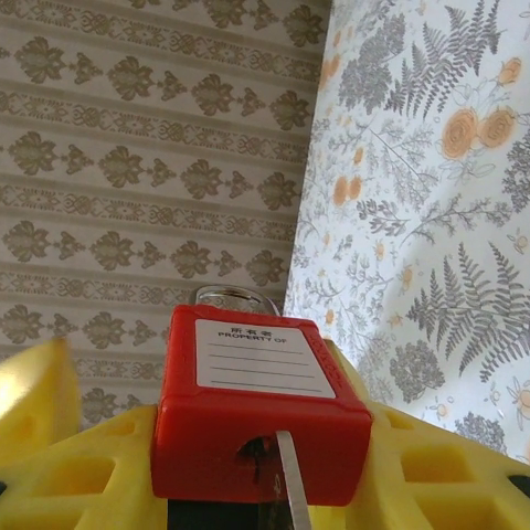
<question>Tell me the sideways offset of the white sticker near (240, 356) relative to the end effector. [cm]</question>
<answer>left by 0.3 cm</answer>
<question>Camera frame question: should the TCP go up or down to point at the white sticker near (240, 356)?
a) down
b) up</question>
<answer>b) up</answer>
